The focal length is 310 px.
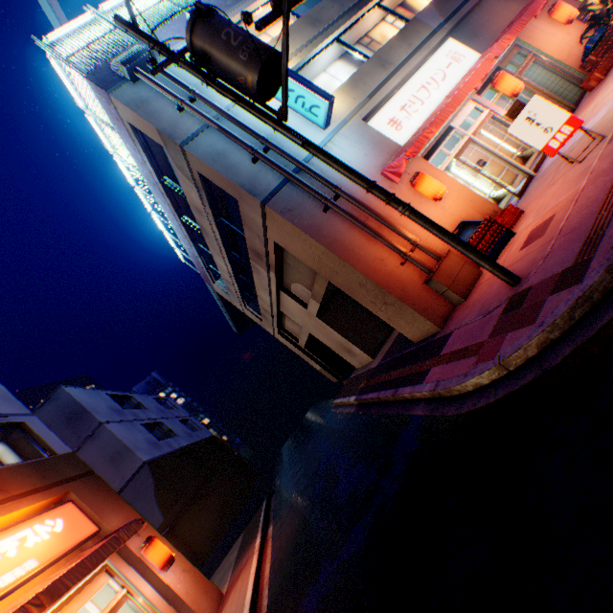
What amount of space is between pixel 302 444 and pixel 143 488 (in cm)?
818

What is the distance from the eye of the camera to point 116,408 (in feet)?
60.1

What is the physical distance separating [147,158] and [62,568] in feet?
39.7

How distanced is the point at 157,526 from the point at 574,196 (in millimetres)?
19128

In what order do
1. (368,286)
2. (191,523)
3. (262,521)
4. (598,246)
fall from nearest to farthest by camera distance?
(598,246) < (368,286) < (262,521) < (191,523)

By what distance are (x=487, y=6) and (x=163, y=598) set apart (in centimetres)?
2343

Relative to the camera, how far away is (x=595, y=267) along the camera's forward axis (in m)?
3.71

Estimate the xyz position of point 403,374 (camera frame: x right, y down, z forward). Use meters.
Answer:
(2.52, 1.75, 7.94)

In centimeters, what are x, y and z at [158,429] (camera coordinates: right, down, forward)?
(-1079, 897, 2234)

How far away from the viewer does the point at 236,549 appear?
507 inches

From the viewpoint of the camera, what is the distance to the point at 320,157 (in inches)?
237

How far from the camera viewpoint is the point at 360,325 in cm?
1428

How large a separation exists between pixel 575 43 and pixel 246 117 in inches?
519

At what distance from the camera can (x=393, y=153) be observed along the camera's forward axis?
30.7 feet

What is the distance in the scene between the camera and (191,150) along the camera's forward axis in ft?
28.8

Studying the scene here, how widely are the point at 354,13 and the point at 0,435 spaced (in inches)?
734

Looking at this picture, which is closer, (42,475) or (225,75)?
(225,75)

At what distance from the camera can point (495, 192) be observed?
11531 mm

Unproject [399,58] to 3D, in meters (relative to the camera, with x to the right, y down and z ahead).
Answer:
(3.27, -8.67, 10.73)

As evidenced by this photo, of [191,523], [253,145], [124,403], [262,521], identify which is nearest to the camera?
[253,145]

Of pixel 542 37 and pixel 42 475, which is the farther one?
pixel 542 37

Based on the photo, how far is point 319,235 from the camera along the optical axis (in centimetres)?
823

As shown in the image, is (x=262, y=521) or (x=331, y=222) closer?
(x=331, y=222)
